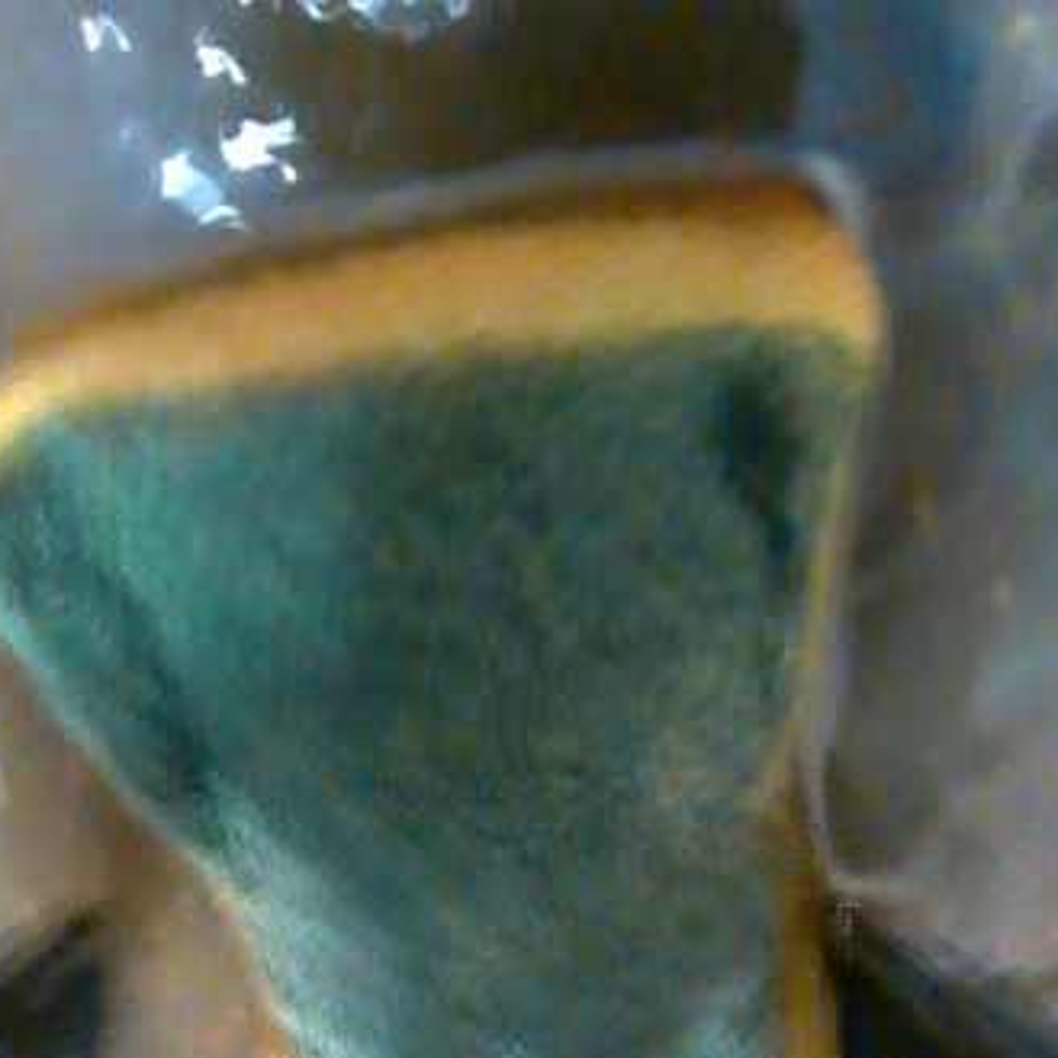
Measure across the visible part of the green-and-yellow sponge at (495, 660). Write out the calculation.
True size ≈ 6.6 cm
Edge pixels: (24, 660), (818, 660)
Size in the image = 818 − 24 = 794 px
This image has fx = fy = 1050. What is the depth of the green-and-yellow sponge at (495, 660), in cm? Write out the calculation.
Distance = focal length × true size / size in the image = 1050 × 6.6 / 794 = 8.7 cm
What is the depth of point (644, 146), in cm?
7.1
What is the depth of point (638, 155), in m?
0.071
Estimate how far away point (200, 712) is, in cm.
8.7
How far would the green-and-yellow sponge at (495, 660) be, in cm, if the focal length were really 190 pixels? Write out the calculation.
Distance = focal length × true size / size in the image = 190 × 6.6 / 794 = 1.6 cm
